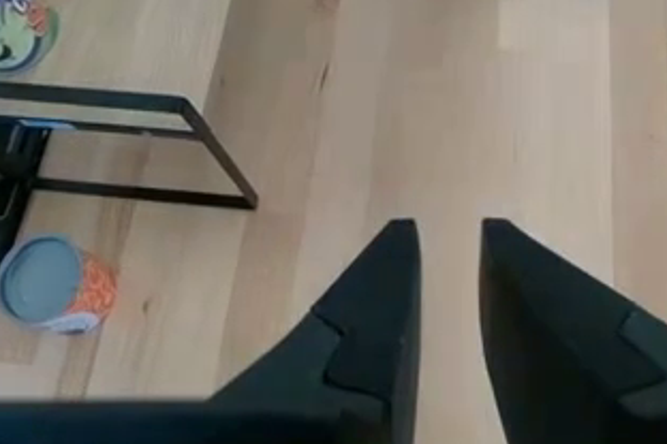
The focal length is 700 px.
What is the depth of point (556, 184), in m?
0.540
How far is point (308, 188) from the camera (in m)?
0.557
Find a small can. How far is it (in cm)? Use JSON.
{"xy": [54, 280], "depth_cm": 48.9}
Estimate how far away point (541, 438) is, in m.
0.075
